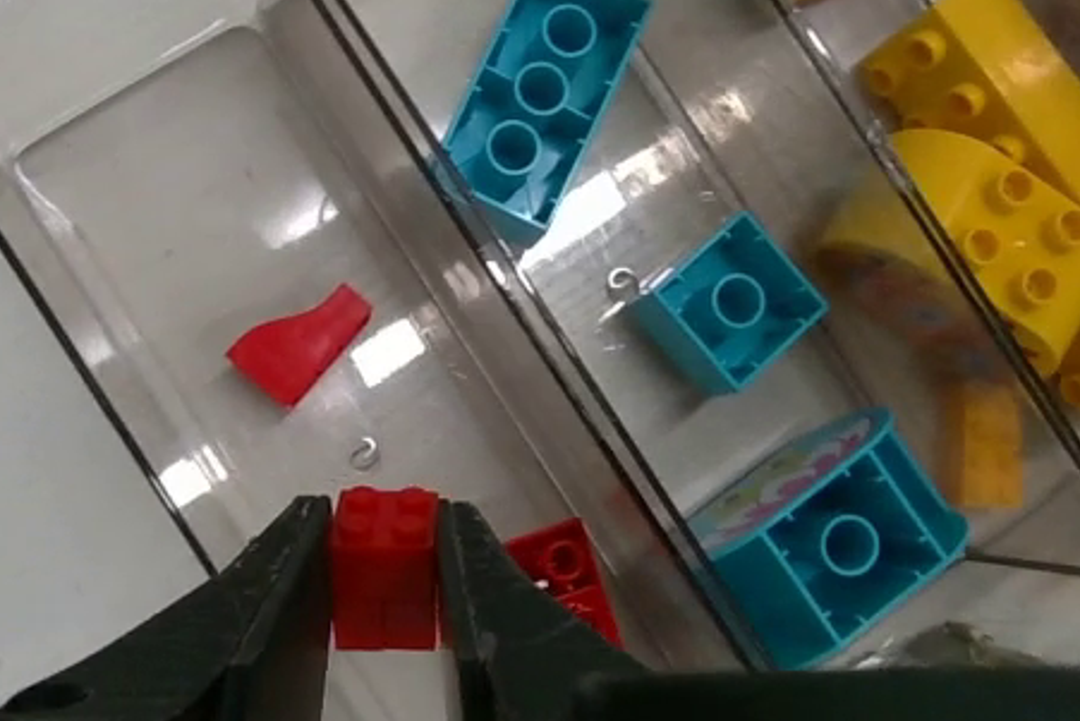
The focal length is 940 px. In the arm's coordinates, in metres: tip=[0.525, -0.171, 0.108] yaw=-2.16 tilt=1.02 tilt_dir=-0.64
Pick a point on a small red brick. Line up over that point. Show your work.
Small red brick: pixel (386, 566)
Going straight down, the gripper lands at: (379, 517)
Gap right in the image ~ 0.000 m
Gap up in the image ~ -0.007 m
Image right, in the arm's axes = (cos(yaw), sin(yaw)) = (cos(-2.16), sin(-2.16)) = (-0.556, -0.831)
Image up, in the arm's axes = (-sin(yaw), cos(yaw)) = (0.831, -0.556)
Move = gap right * image right + gap up * image up = 0.000 * (-0.556, -0.831) + (-0.007) * (0.831, -0.556) = (-0.006, 0.004) m
New position = tip + move = (0.525, -0.171) + (-0.006, 0.004) = (0.519, -0.167) m
Distance to move = sqrt((-0.006)**2 + 0.004**2) = 0.007 m
Lined up before the move (within 0.02 m)? 0.007 < 0.02, so yes
